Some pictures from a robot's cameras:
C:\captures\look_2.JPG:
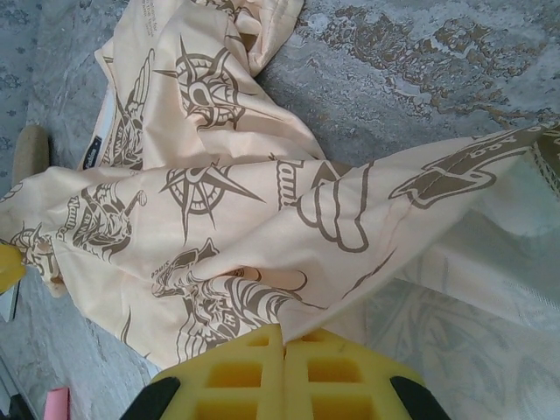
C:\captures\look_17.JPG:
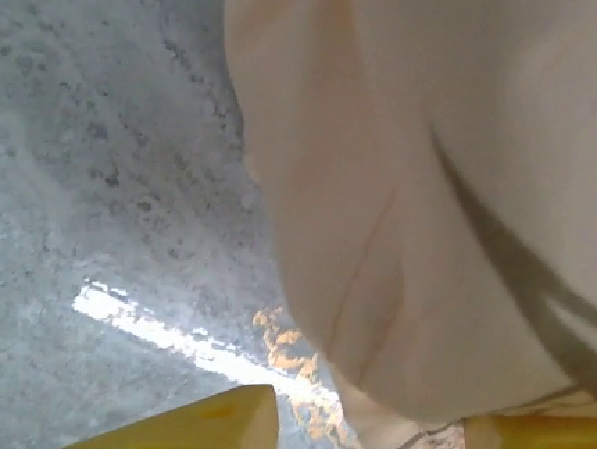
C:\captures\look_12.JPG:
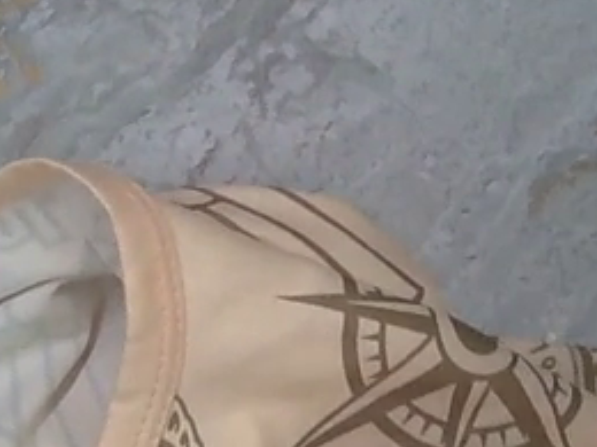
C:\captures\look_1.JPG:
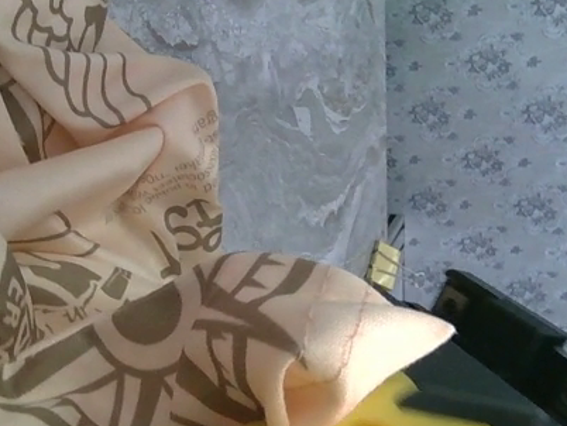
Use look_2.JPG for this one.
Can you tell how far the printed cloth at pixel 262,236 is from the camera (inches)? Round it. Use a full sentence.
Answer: The camera is 7 inches from the printed cloth at pixel 262,236.
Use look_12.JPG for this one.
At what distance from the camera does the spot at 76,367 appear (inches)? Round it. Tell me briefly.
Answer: About 8 inches.
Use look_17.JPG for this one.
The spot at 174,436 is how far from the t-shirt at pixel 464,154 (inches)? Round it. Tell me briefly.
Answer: Around 2 inches.
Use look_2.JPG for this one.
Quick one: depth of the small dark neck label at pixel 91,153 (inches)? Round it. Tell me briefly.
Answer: Around 17 inches.
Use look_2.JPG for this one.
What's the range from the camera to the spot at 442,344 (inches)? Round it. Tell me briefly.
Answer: Looks like 7 inches.
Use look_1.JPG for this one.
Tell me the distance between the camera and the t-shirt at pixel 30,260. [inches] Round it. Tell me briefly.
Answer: About 6 inches from the camera.
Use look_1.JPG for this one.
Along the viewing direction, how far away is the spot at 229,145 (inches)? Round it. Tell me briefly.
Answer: 12 inches.
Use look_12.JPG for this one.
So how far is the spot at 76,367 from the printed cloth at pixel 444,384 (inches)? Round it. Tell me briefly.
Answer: That's roughly 3 inches.
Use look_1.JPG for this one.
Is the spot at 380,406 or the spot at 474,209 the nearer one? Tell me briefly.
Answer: Going with the spot at 380,406.
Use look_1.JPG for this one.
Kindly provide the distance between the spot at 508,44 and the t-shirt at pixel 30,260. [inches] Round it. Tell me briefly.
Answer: Roughly 23 inches.
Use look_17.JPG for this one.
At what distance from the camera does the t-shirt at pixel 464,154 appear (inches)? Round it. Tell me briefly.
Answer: Approximately 2 inches.
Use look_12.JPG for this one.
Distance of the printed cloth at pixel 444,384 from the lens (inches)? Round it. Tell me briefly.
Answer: Somewhere near 8 inches.
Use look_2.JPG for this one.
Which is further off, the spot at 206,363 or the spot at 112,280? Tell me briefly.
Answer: The spot at 112,280 is further.
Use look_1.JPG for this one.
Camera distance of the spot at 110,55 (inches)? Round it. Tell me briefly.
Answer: Maybe 8 inches.
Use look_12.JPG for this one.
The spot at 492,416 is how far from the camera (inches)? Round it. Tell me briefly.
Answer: Maybe 8 inches.
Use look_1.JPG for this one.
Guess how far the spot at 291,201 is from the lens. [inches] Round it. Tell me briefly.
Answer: Roughly 16 inches.
